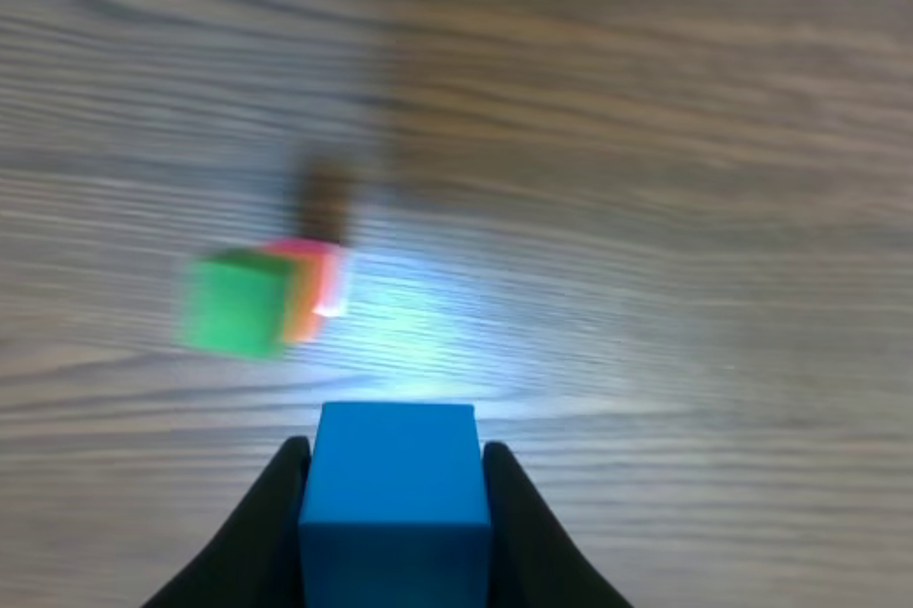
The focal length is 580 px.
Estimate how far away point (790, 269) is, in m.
0.250
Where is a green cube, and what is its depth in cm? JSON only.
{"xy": [241, 285], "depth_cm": 15.9}
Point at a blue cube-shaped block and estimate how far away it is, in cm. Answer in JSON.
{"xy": [393, 522], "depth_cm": 7.3}
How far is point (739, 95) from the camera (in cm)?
23.8
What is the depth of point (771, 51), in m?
0.234
